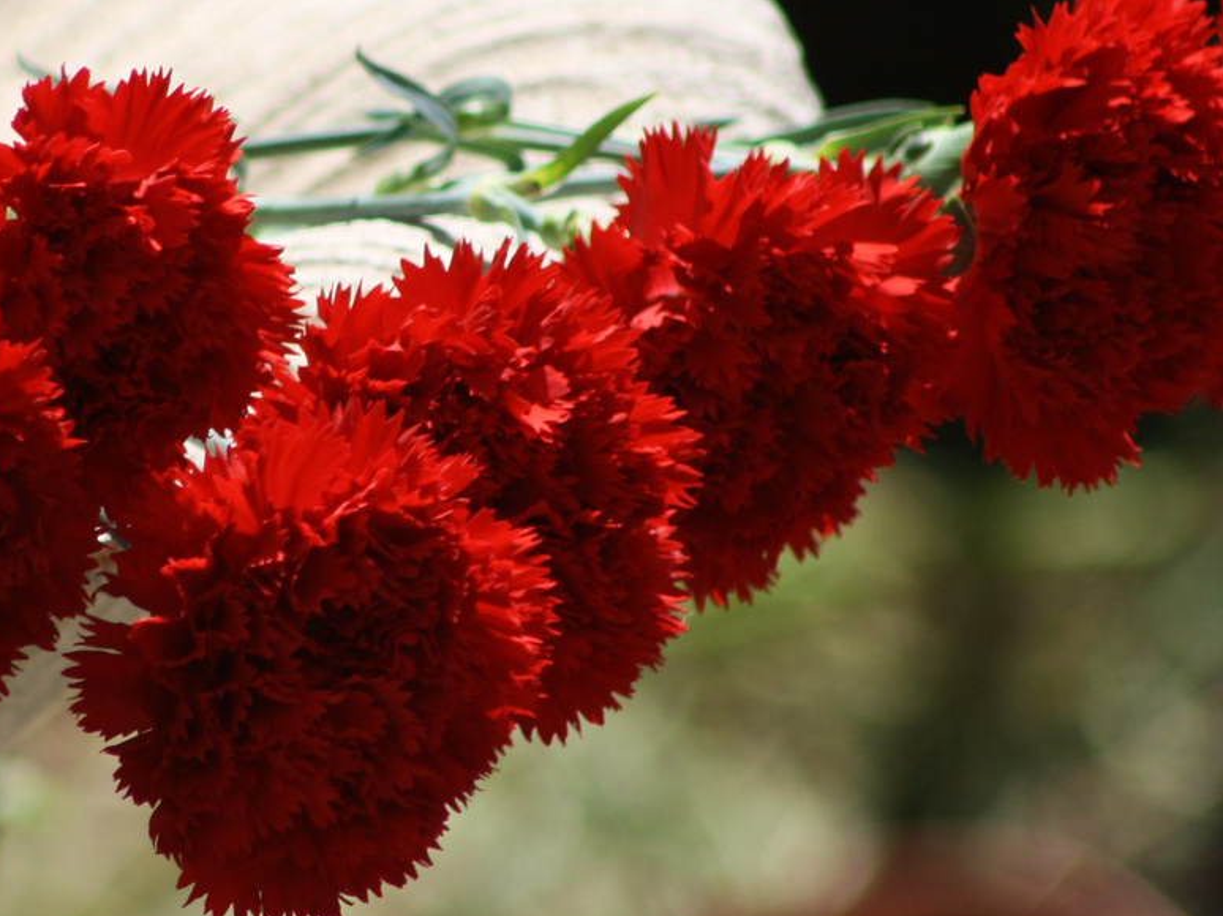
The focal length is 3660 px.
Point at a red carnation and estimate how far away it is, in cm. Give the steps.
Location: (312, 659)
Edge pixels: (223, 915), (392, 419)
Size in the image = sqrt((392 - 223)^2 + (915 - 419)^2) = 524 px
Actual size ≈ 6.4 cm
Distance = focal length * actual size / size in the image = 3660 * 6.4 / 524 = 44.7 cm
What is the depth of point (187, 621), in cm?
44.7
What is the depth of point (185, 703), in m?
0.446
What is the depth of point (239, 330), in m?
0.464
